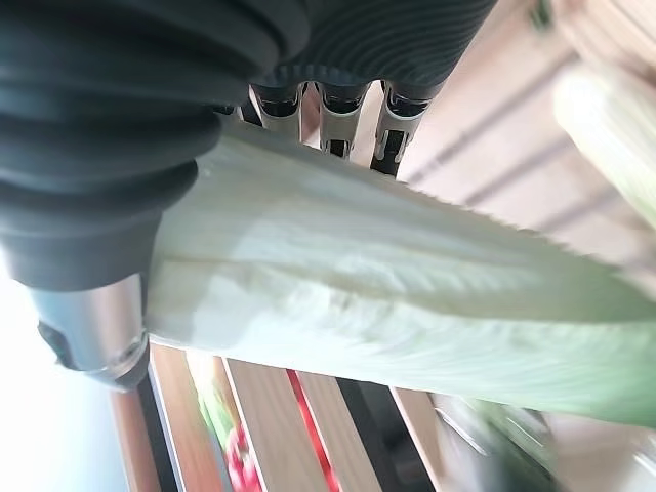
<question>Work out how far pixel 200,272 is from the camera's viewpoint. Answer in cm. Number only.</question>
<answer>9.1</answer>
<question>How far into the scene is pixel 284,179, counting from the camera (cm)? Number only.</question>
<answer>9.7</answer>
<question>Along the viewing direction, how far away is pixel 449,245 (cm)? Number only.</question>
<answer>12.1</answer>
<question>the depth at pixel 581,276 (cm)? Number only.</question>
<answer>14.0</answer>
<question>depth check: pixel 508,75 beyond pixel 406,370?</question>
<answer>Yes</answer>
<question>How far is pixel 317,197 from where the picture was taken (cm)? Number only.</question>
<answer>10.1</answer>
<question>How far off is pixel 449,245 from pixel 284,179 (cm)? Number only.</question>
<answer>6.6</answer>
